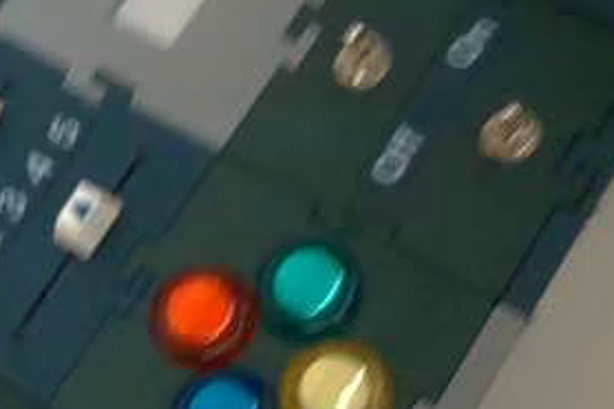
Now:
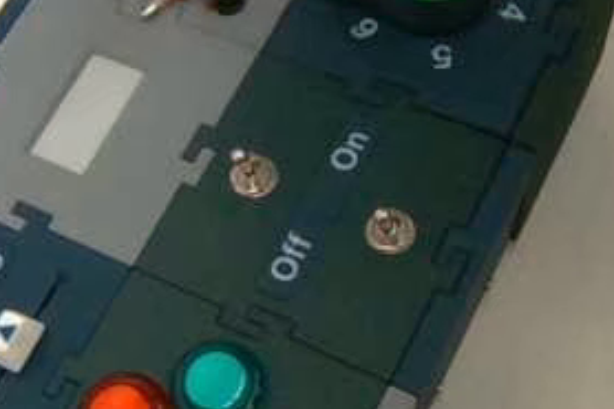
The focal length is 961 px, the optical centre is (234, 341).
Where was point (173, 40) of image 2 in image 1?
out of view
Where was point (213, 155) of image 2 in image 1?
[317, 38]
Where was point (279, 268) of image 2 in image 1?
[383, 166]
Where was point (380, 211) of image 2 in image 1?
[500, 113]
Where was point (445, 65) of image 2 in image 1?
out of view
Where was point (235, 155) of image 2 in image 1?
[342, 40]
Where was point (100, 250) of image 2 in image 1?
[185, 132]
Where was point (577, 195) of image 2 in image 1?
out of view
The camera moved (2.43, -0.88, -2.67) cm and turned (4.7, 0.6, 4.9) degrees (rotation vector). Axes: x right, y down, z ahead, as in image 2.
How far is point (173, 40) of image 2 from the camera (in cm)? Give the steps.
Match in image 1: out of view, so can't triangulate
Depth by eye ≈ 37.3 cm
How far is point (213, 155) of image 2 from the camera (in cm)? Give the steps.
Match in image 1: (317, 38)
Lens distortion: small
Corrected for the turn = (317, 38) rotated by (-4.7, -0.6, -4.9) degrees = (283, 117)
Disparity in x = 283 - 213 = 70 px
Pixels from centre = 283 - 234 = 49 px
Depth = (focal length × move right - pixels from centre × move ahead) / disparity = (961 × 2.43 - 49 × (-2.67)) / 70 = (2335.23 - (-130.83)) / 70 = 2466.06 / 70 = 35.2 cm
